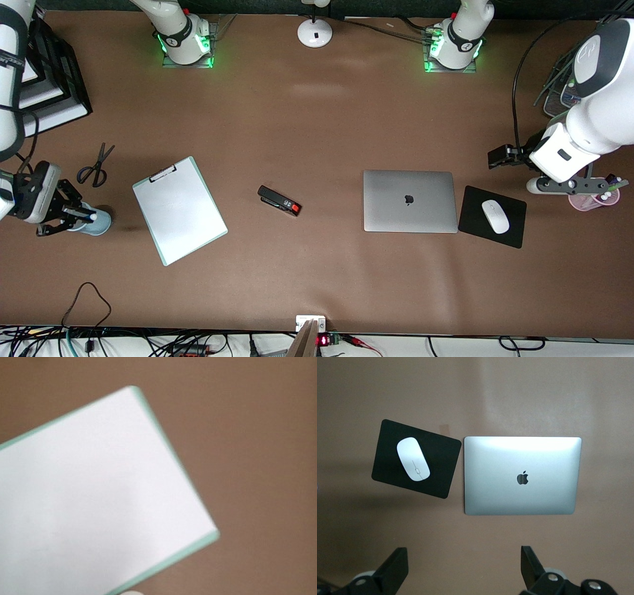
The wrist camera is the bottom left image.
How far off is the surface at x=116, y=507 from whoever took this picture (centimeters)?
43.5 centimeters
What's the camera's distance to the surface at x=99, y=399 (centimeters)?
47.1 centimeters
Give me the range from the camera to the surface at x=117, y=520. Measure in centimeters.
43.1 centimeters
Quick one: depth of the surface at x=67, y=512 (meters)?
0.429 meters
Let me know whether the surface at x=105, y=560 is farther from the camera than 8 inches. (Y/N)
Y
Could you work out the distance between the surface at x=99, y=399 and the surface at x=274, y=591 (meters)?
0.318 meters
